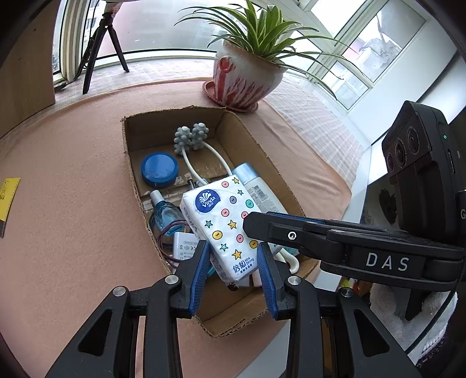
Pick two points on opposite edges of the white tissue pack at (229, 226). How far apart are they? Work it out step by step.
Actual span ≈ 7.2 cm
Endpoints: (205, 185), (255, 269)
Span in pixels = sqrt((255 - 205)^2 + (269 - 185)^2) = 98 px
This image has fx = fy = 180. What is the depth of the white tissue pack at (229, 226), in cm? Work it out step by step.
Depth = focal length * actual span / span in pixels = 180 * 7.2 / 98 = 13.2 cm
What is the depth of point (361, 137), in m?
1.022
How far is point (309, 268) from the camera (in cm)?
18.3
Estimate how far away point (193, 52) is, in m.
0.489
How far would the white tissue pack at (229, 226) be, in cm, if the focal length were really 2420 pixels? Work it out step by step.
Depth = focal length * actual span / span in pixels = 2420 * 7.2 / 98 = 177.8 cm
